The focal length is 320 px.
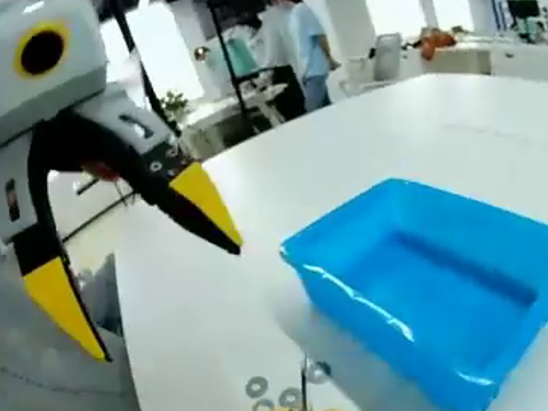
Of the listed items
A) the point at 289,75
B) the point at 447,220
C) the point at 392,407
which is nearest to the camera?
the point at 392,407

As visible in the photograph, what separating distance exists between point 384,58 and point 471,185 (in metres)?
2.05

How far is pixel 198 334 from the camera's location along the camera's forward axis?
0.811 feet

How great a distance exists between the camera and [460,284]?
0.19 metres

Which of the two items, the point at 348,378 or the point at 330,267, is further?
the point at 330,267

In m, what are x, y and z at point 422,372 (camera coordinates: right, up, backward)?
(0.072, -0.080, -0.129)

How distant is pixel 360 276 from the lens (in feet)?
0.78

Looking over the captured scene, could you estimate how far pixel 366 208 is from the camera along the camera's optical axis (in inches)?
9.84

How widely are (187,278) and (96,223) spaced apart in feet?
13.41

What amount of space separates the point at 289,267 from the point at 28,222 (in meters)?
0.22

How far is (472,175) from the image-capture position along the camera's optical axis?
0.32 meters

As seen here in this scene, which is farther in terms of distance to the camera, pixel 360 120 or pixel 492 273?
pixel 360 120

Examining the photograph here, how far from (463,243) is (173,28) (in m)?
4.61

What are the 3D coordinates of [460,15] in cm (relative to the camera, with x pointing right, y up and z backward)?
(355.0, 402.3, -484.4)

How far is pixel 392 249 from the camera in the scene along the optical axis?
252mm

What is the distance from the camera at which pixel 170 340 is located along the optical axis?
0.25m

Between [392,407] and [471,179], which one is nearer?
[392,407]

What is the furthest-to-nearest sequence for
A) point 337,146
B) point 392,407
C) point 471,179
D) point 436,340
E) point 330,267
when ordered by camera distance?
point 337,146
point 471,179
point 330,267
point 436,340
point 392,407

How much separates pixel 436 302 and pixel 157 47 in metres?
4.53

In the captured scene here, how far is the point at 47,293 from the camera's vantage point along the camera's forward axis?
106mm

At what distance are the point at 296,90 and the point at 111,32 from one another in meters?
2.91

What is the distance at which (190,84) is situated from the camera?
4092 millimetres

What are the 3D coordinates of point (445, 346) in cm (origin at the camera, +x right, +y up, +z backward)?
(10.1, -8.1, -15.7)
